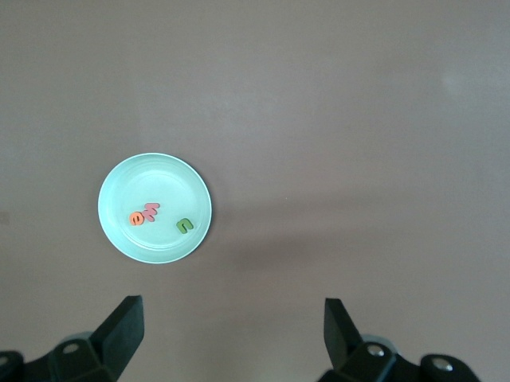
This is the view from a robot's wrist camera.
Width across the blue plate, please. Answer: 7.8 in
